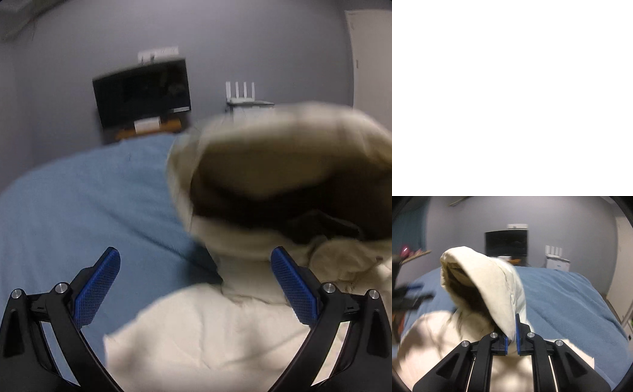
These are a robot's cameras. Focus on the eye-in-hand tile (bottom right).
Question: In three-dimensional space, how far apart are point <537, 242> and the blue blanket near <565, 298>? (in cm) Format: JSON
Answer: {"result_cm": 127}

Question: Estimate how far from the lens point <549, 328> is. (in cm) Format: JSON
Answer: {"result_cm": 24}

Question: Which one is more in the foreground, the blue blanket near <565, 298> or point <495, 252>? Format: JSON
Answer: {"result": "blue blanket near <565, 298>"}

